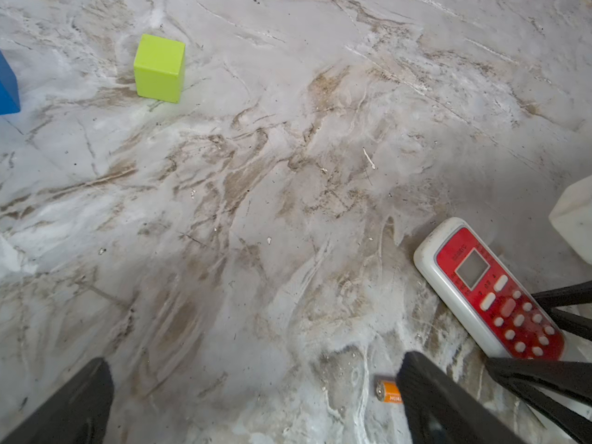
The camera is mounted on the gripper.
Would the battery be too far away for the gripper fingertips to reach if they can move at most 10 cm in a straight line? Yep.
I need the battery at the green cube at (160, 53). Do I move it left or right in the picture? Left.
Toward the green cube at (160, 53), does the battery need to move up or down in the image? Up.
